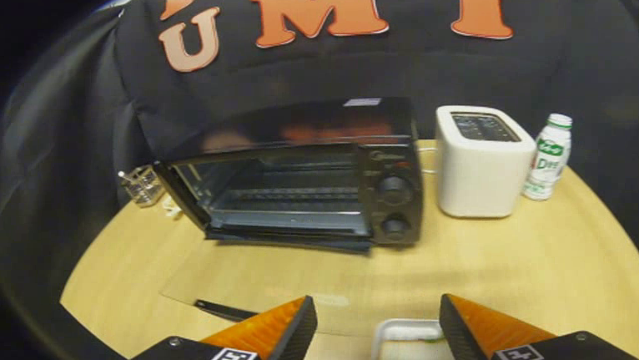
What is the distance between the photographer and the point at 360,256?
14.74 inches

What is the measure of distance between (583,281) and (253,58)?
0.887 meters

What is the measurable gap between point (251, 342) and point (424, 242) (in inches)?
12.69

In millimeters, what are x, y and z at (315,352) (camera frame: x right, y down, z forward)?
(-17, 234, 267)

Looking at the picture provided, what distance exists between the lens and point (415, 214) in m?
0.294

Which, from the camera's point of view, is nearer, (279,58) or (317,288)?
(317,288)

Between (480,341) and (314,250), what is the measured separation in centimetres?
34.2

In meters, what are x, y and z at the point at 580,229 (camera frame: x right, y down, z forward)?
(0.402, 0.078, 0.276)

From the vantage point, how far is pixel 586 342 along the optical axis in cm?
4.3

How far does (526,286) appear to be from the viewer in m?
0.249

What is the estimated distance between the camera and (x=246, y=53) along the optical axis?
66.6cm

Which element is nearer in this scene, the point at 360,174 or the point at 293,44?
the point at 360,174

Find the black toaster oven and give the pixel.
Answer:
(305,180)

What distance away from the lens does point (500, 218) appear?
350mm

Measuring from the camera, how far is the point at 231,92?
30.11 inches

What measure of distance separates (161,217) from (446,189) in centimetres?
67.1

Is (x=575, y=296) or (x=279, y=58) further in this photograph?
(x=279, y=58)

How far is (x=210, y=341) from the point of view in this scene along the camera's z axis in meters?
0.094
